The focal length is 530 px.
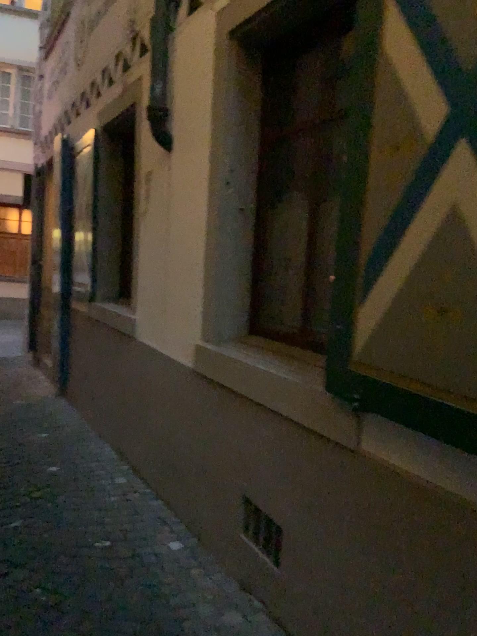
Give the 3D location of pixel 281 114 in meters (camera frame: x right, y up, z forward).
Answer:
(0.24, 1.09, 2.92)

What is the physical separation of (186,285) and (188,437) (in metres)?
0.84

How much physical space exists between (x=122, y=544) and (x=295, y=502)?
1088 millimetres

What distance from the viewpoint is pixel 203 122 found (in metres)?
2.80

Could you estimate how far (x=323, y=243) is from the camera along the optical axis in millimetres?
2328

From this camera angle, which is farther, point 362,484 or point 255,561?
point 255,561

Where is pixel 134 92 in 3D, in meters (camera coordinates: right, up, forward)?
(-0.74, 1.56, 3.76)

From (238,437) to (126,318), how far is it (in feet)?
6.46

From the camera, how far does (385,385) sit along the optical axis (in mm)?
1517

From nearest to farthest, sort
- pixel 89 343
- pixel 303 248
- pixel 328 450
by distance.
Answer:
pixel 328 450 → pixel 303 248 → pixel 89 343

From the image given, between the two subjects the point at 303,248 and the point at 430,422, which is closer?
the point at 430,422

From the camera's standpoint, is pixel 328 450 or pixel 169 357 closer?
pixel 328 450

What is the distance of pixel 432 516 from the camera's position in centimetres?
143

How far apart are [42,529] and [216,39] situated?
2.65 metres

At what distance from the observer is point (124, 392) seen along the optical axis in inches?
152

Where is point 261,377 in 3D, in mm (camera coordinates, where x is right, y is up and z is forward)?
(98, -280, 2223)

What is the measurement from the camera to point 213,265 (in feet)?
8.66

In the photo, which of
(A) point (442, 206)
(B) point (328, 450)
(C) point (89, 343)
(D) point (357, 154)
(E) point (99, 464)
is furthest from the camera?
(C) point (89, 343)

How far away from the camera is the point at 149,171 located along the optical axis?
142 inches

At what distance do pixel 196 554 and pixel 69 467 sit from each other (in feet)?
4.60

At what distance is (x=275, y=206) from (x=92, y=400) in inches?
108

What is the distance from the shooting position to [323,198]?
246 cm

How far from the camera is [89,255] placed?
15.8 ft
